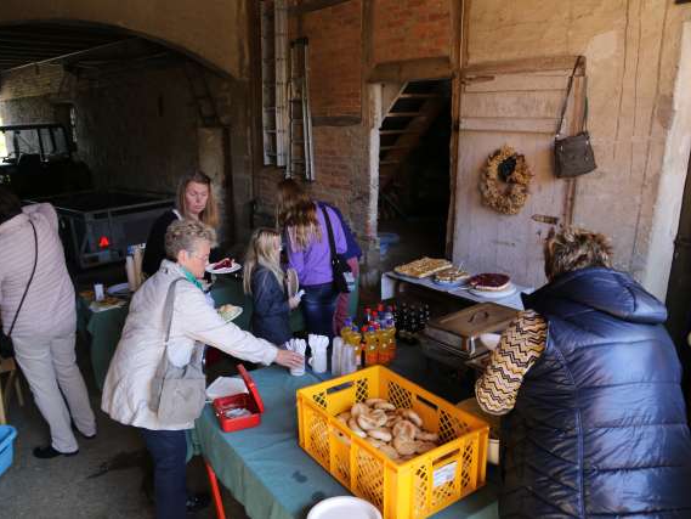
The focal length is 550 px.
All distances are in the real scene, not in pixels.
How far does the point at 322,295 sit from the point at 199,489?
178 cm

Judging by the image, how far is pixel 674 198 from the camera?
4588mm

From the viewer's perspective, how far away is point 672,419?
6.27ft

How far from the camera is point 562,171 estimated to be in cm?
496

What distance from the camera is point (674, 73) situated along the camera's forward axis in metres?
4.23

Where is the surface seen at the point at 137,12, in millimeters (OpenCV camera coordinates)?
(-2857, -3389, 7552)

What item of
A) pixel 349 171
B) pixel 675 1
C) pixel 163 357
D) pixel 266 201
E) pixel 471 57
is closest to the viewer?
pixel 163 357

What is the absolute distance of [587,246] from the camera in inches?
81.4

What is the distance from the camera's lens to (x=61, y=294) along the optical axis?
3.85 m

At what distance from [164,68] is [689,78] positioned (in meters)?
9.19

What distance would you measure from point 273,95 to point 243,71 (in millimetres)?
845

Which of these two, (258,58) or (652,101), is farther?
(258,58)

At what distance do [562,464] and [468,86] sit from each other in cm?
458

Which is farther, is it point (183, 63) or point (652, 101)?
point (183, 63)

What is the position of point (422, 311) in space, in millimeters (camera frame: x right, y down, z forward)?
(562, 384, 4055)

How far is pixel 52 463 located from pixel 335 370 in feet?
8.34

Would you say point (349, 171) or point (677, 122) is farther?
point (349, 171)

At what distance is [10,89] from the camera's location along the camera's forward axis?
18.2 m

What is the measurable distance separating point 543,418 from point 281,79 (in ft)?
23.0

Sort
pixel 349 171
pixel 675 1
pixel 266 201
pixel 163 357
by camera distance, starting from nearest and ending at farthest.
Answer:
pixel 163 357 → pixel 675 1 → pixel 349 171 → pixel 266 201

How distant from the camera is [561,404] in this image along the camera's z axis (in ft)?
6.13

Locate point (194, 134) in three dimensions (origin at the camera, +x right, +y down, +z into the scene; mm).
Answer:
(-2825, -2345, 10306)

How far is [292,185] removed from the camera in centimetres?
467
